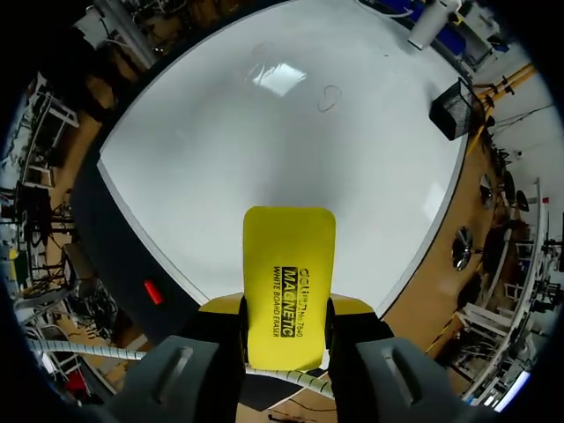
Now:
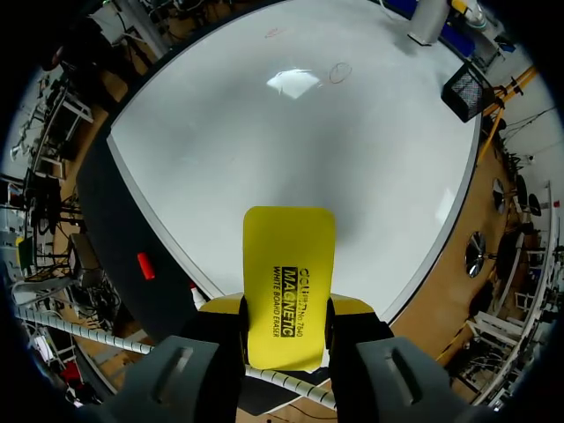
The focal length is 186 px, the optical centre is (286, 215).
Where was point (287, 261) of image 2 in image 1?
moved
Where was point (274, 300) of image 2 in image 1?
moved
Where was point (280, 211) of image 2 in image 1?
moved
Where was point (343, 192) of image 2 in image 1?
hidden
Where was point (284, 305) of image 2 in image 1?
moved
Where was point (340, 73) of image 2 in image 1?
[329, 98]
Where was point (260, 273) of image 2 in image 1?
moved
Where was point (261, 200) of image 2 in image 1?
hidden
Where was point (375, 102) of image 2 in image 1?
[362, 131]
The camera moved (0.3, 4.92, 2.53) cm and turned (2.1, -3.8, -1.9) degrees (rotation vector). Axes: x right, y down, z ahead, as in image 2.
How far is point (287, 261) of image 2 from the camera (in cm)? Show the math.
In image 1: it moved, so can't triangulate
Estimated depth ~ 8.9 cm
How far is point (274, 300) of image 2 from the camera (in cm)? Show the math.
In image 1: it moved, so can't triangulate
Estimated depth ~ 8.6 cm
